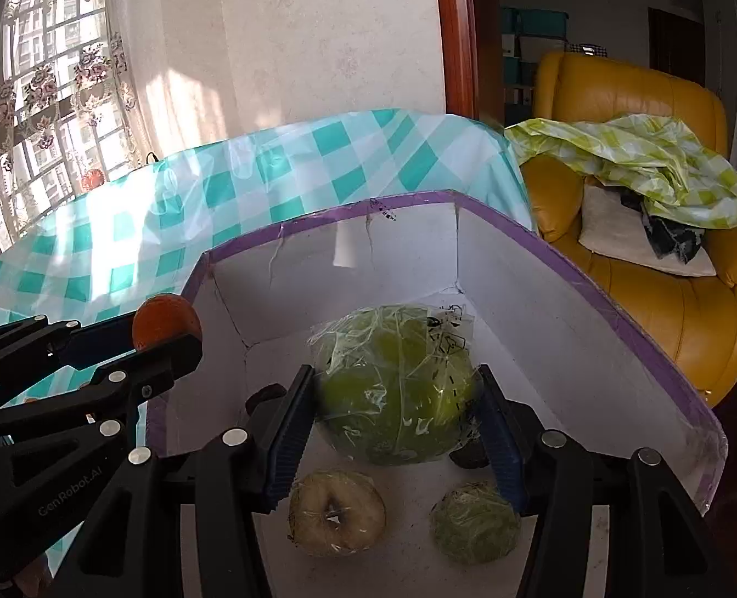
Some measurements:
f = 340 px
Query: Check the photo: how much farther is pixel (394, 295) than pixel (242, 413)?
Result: About 8.4 centimeters.
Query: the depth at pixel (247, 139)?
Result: About 53.9 centimeters.
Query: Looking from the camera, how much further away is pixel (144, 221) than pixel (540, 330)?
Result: About 30.2 centimeters.
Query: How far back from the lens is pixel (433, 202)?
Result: About 30.3 centimeters.
